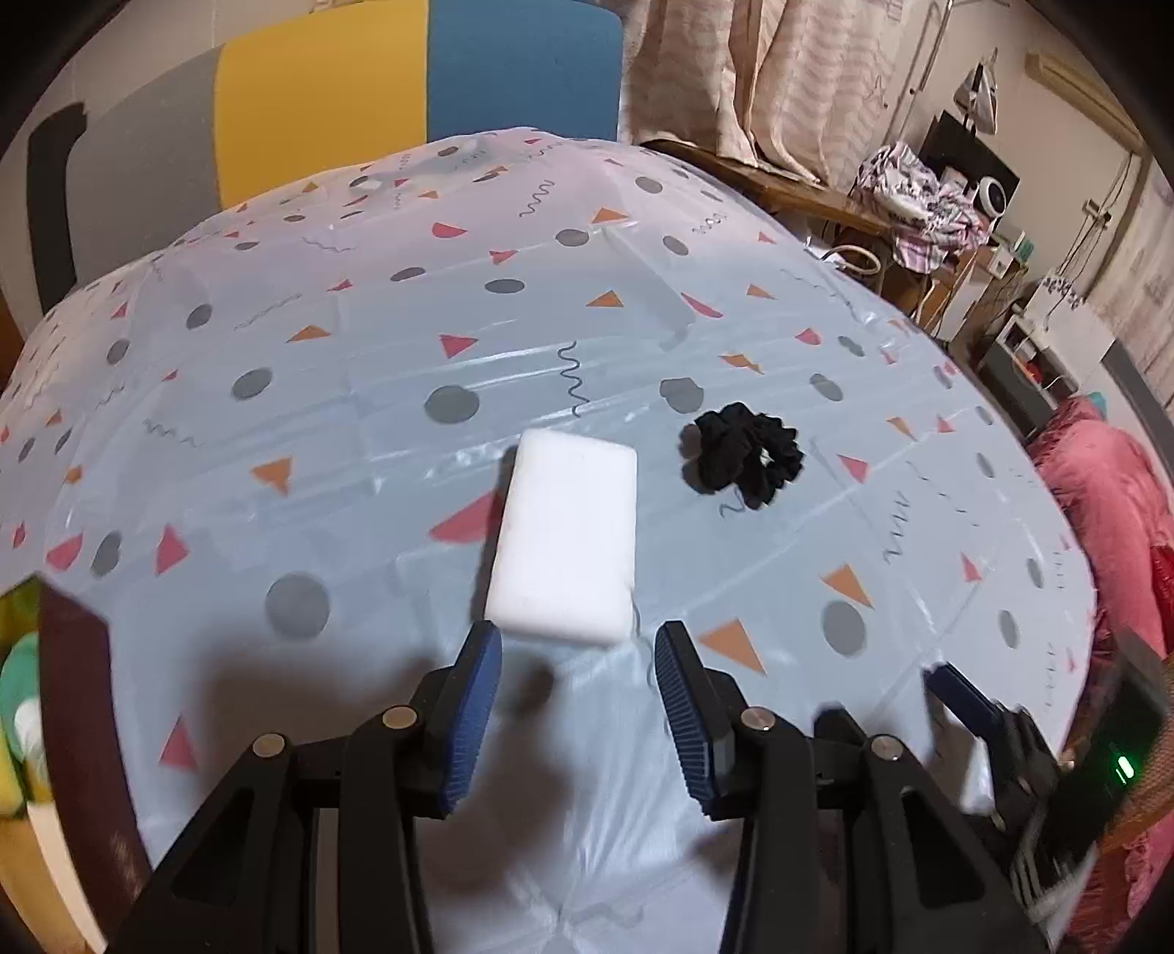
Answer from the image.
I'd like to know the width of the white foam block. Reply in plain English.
The span of the white foam block from edge to edge is 57 mm.

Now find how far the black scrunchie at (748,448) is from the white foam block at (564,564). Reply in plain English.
The white foam block at (564,564) and the black scrunchie at (748,448) are 113 mm apart.

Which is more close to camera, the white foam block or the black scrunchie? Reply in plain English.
Between the white foam block and the black scrunchie, the one more in the foreground is the white foam block.

